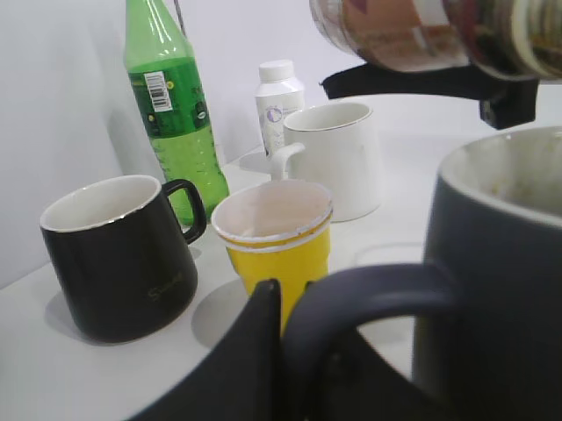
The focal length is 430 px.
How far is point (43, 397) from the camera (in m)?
0.27
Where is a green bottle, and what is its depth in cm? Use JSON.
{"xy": [170, 106], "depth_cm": 38.3}
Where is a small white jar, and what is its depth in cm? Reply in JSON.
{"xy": [279, 96], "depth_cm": 49.5}
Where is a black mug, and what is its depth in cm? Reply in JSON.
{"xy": [118, 253], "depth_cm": 27.4}
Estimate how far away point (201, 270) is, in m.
0.36
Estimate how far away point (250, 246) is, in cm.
23.4
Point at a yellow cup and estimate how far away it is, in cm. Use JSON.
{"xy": [274, 237], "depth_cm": 23.0}
